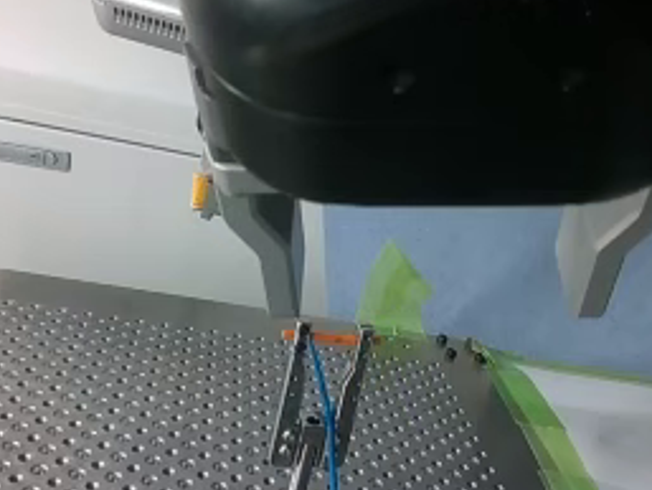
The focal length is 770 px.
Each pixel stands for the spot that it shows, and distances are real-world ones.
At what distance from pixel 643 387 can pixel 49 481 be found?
564mm

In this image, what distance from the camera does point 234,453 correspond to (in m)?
0.493

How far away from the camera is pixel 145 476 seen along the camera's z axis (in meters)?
0.455

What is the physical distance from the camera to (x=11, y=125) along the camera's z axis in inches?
42.13

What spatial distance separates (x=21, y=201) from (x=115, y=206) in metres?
0.123

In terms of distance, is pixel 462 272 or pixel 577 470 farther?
pixel 462 272

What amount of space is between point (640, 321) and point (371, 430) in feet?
1.656

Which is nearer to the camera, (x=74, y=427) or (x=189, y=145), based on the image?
(x=74, y=427)

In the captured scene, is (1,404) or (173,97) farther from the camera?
(173,97)

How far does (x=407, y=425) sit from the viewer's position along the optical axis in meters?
0.571

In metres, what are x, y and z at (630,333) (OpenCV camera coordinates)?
(0.365, 0.106, 0.902)

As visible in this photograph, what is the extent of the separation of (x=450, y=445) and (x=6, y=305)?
14.17 inches

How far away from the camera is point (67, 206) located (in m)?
1.102

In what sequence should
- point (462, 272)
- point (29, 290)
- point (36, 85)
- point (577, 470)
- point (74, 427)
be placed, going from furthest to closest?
point (36, 85), point (462, 272), point (29, 290), point (577, 470), point (74, 427)

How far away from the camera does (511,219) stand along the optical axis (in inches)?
41.31

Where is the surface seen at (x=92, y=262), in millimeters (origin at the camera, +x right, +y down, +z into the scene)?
(-331, 26, 1122)

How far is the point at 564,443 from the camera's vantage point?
596 mm

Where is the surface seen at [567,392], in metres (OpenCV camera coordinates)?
(0.221, 0.135, 0.693)

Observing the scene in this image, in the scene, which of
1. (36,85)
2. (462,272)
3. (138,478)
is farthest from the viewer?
(36,85)

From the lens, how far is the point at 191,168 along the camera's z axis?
110.9 cm

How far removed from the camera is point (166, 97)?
1335 millimetres

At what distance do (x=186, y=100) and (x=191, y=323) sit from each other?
76.5cm

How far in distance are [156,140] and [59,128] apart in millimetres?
125
